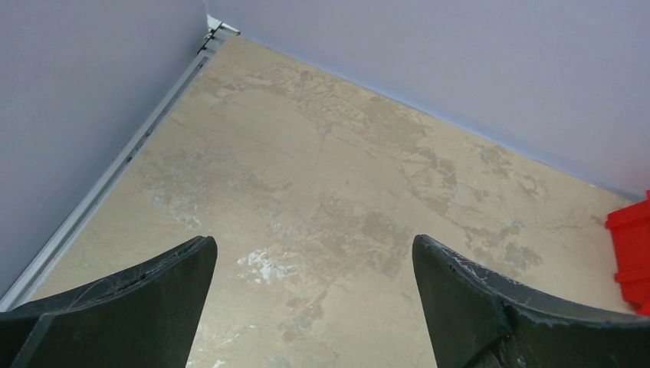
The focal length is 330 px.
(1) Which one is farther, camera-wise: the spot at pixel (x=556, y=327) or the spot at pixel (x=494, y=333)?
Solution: spot at pixel (x=494, y=333)
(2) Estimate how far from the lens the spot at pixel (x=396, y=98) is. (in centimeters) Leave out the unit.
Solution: 57.7
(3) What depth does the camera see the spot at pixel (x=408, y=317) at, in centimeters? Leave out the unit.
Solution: 42.5
